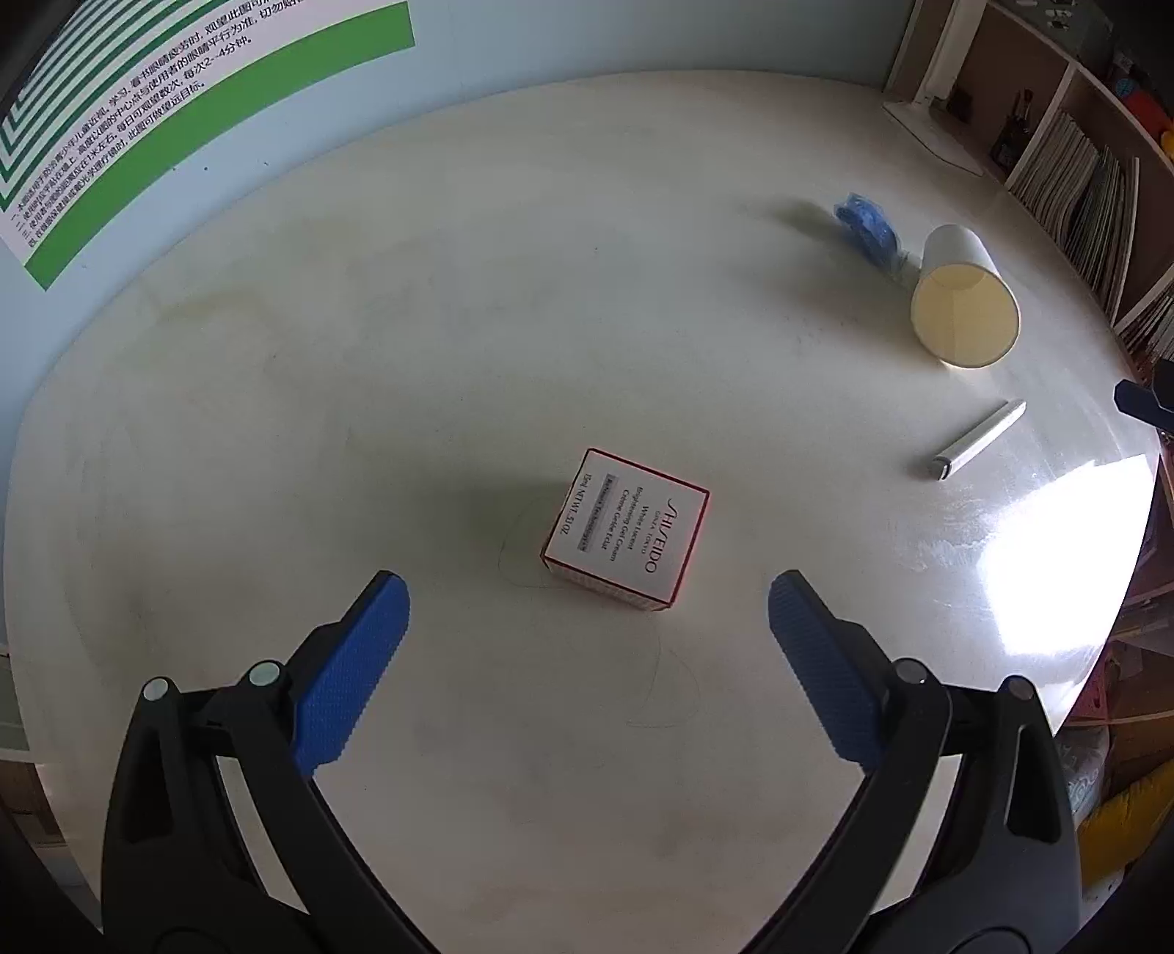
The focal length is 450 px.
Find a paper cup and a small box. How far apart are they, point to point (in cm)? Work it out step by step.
Paper cup: pixel (963, 312), depth: about 17.6 cm
Small box: pixel (625, 531), depth: about 14.2 cm
Offset across the image: about 22.2 cm
Depth offset = 17.6 - 14.2 = 3.4 cm
Total distance = sqrt(offset across the image^2 + depth offset^2) = sqrt(22.2^2 + 3.4^2) = 22.5 cm
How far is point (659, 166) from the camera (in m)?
0.277
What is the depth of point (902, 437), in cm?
19.8
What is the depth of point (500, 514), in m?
0.185
